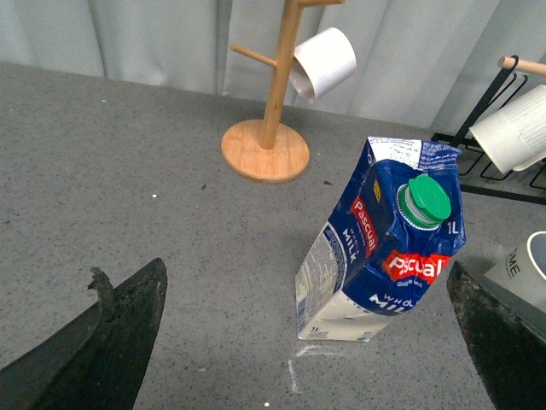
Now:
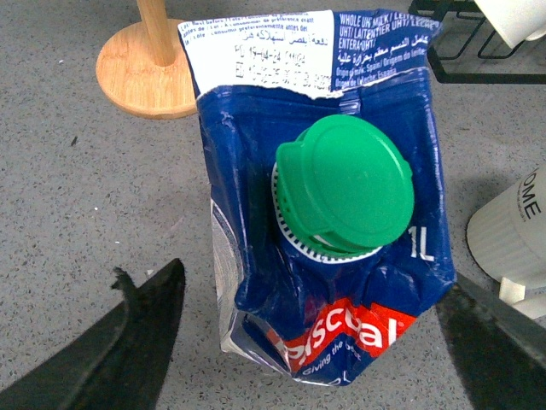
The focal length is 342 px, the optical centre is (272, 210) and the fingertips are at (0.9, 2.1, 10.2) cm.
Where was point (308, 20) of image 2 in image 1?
[412, 142]
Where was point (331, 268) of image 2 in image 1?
[418, 231]
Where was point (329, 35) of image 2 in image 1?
[419, 148]
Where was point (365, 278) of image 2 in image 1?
[428, 242]
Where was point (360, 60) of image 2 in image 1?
[429, 159]
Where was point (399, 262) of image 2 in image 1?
[443, 236]
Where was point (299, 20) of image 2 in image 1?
[409, 142]
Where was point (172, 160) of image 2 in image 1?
[268, 209]
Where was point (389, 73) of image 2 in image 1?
[441, 165]
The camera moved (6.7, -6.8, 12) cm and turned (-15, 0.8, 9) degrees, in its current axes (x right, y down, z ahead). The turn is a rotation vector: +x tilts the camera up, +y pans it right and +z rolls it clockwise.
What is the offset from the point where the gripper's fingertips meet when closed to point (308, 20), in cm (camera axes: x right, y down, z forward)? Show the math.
Match in image 1: (412, 142)
Lens distortion: small
Without the rotation = (412, 142) rotated by (15, -0.8, -9) degrees = (399, 19)
Shift in x = 399 − 308 = 91 px
Pixels from centre = 399 − 272 = 127 px
Depth = (focal length × move right − pixels from centre × move ahead) ÷ shift = (342 × 6.7 − 127 × 12) ÷ 91 = (2291.4 − 1524) ÷ 91 = 767.4 ÷ 91 = 8.4 cm
Right of the camera = (x − centre x) × depth ÷ focal length = (308 − 272) × 8.4 ÷ 342 = 0.9 cm
Down from the camera = (y − centre y) × depth ÷ focal length = (20 − 210) × 8.4 ÷ 342 = -4.7 cm
Offset = (right, down, depth) − fingertips = (0.9, -4.7, 8.4) − (0.9, 2.1, 10.2) = (0.0, -6.8, -1.8) cm
Would closing now pinch that exact spot? no
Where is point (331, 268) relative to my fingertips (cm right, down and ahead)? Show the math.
Match in image 1: (418, 231)
Lens distortion: small
Without the rotation = (418, 231) rotated by (15, -0.8, -9) degrees = (411, 117)
Shift in y = 117 − 268 = -151 px
Pixels from centre = 117 − 210 = -93 px
Depth = (focal length × move down − pixels from centre × move ahead) ÷ shift = (342 × (-6.8) − (-93) × 12) ÷ (-151) = (-2325.6 − (-1116)) ÷ (-151) = -1209.6 ÷ (-151) = 8.0 cm
Right of the camera = (x − centre x) × depth ÷ focal length = (331 − 272) × 8.0 ÷ 342 = 1.4 cm
Down from the camera = (y − centre y) × depth ÷ focal length = (268 − 210) × 8.0 ÷ 342 = 1.4 cm
Offset = (right, down, depth) − fingertips = (1.4, 1.4, 8.0) − (0.9, 2.1, 10.2) = (0.5, -0.7, -2.2) cm
Would closing now pinch that exact spot? maybe
